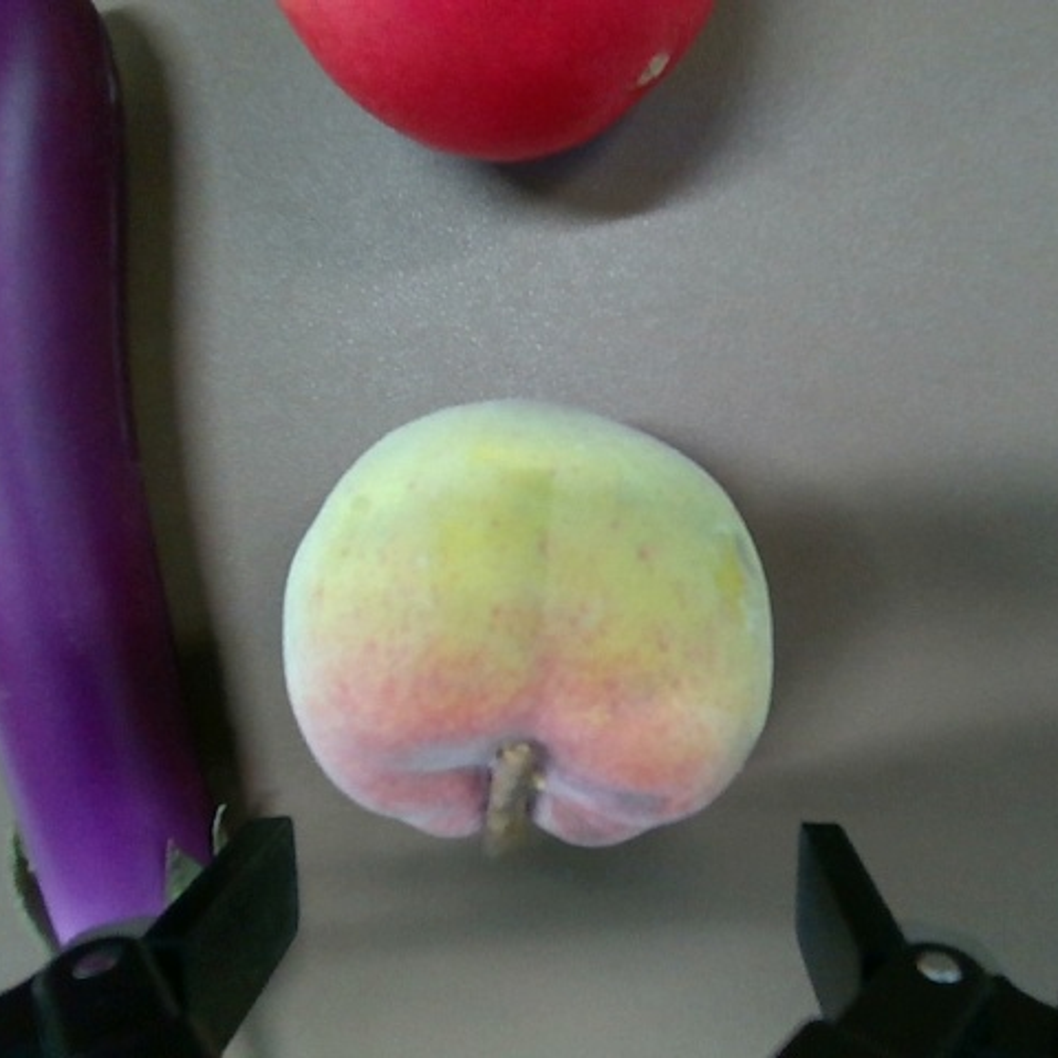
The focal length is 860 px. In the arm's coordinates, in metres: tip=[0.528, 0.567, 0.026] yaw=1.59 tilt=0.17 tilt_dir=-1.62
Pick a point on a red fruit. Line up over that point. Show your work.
Red fruit: at (486, 78)
Going straight down, the gripper lands at: (582, 787)
Offset right in the picture ~ -0.002 m
Offset up in the picture ~ 0.131 m
Picture right, in the arm's axes = (cos(yaw), sin(yaw)) = (cos(1.59), sin(1.59)) = (-0.019, 1.000)
Picture up, in the arm's axes = (-sin(yaw), cos(yaw)) = (-1.000, -0.019)
Move = offset right * picture right + offset up * picture up = -0.002 * (-0.019, 1.000) + 0.131 * (-1.000, -0.019) = (-0.131, -0.004) m
Target = tip + move = (0.528, 0.567) + (-0.131, -0.004) = (0.397, 0.563) m
Length of the move = sqrt((-0.131)**2 + (-0.004)**2) = 0.131 m
Lined up to begin with (within 0.02 m)? 0.131 >= 0.02, so no
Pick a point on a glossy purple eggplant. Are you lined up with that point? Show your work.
Glossy purple eggplant: at (20, 439)
Going straight down, the gripper lands at: (582, 787)
Offset right in the picture ~ -0.102 m
Offset up in the picture ~ 0.079 m
Picture right, in the arm's axes = (cos(yaw), sin(yaw)) = (cos(1.59), sin(1.59)) = (-0.019, 1.000)
Picture up, in the arm's axes = (-sin(yaw), cos(yaw)) = (-1.000, -0.019)
Move = offset right * picture right + offset up * picture up = -0.102 * (-0.019, 1.000) + 0.079 * (-1.000, -0.019) = (-0.077, -0.104) m
Target = tip + move = (0.528, 0.567) + (-0.077, -0.104) = (0.451, 0.463) m
Length of the move = sqrt((-0.077)**2 + (-0.104)**2) = 0.129 m
Lined up (within 0.02 m)? 0.129 >= 0.02, so no
